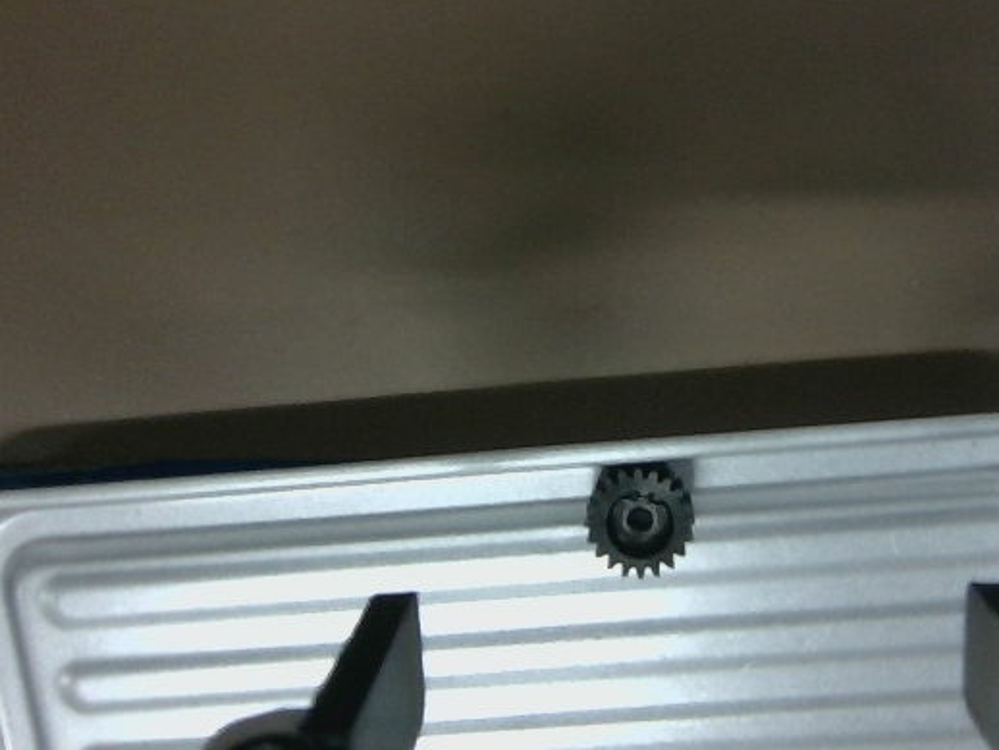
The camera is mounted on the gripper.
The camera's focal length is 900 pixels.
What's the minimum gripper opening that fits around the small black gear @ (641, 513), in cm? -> ~2.1 cm
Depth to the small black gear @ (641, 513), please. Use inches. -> ~7.1 in
